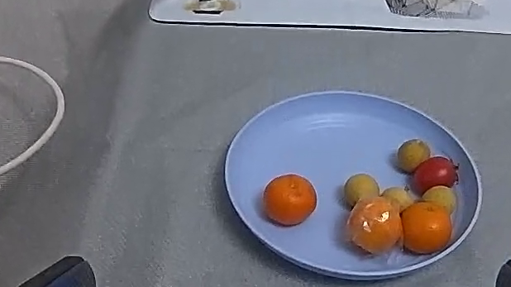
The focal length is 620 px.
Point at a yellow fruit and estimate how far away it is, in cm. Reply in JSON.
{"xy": [360, 188], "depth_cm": 44.7}
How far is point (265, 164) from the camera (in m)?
0.479
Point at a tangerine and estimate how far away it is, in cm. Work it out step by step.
Position in the image: (287, 198)
Edges: (263, 199), (316, 199)
Size in pixels = 316 − 263 = 53 px
True size ≈ 3.7 cm
Depth = focal length × true size / size in pixels = 620 × 3.7 / 53 = 43.3 cm
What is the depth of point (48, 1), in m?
0.422
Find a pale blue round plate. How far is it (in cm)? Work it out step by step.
Position in the image: (324, 139)
Edges: (225, 166), (479, 205)
Size in pixels = √((479 − 225)² + (205 − 166)²) = 257 px
True size ≈ 19.3 cm
Depth = focal length × true size / size in pixels = 620 × 19.3 / 257 = 46.6 cm
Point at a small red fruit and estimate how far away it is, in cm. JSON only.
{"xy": [434, 173], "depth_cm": 46.4}
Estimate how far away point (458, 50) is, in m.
0.638
